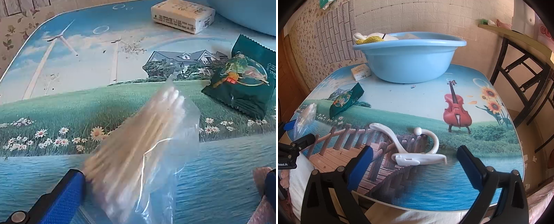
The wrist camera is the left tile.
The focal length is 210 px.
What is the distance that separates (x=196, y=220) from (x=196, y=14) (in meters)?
0.199

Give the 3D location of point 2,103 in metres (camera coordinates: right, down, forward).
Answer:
(-0.140, -0.008, 0.184)

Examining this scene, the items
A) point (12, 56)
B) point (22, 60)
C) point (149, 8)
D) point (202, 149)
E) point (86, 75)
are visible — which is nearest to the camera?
point (202, 149)

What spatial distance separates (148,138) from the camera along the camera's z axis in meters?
0.107

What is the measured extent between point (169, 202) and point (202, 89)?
0.092 meters

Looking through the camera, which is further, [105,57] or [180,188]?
[105,57]

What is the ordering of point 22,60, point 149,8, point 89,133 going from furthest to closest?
point 149,8, point 22,60, point 89,133

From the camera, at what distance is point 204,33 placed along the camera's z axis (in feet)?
0.708

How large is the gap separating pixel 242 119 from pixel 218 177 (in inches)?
1.88

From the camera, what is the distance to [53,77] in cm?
19.6

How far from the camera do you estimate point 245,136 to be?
125mm

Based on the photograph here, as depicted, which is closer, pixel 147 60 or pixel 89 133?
pixel 89 133

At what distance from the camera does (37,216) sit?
0.225 ft

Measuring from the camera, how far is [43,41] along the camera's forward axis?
0.260m

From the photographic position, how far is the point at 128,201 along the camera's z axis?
0.092 meters

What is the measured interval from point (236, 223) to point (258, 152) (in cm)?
4.8

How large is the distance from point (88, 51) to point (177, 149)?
0.515 feet

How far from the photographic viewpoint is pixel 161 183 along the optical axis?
0.338 ft

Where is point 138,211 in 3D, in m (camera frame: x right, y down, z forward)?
(-0.001, 0.047, 0.093)

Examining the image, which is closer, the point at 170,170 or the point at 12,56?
the point at 170,170

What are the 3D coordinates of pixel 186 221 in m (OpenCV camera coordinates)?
(0.023, 0.056, 0.096)

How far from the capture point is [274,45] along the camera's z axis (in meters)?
0.193

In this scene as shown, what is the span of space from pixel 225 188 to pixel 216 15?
0.233 metres
